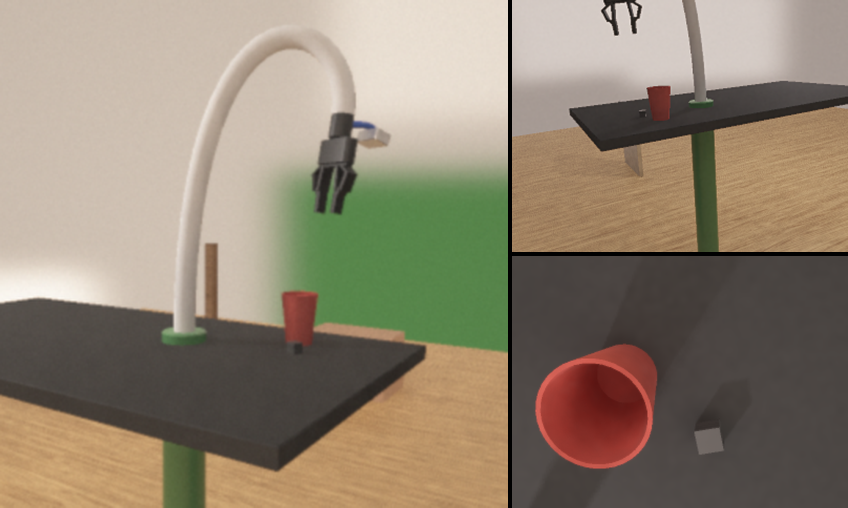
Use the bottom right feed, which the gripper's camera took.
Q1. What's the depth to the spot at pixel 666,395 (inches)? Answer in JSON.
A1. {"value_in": 16.2}

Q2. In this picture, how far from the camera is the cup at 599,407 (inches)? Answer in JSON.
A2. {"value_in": 15.4}

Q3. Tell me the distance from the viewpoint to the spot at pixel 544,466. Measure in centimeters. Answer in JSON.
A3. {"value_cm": 44.1}

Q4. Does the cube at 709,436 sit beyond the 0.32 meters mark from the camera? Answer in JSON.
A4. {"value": true}

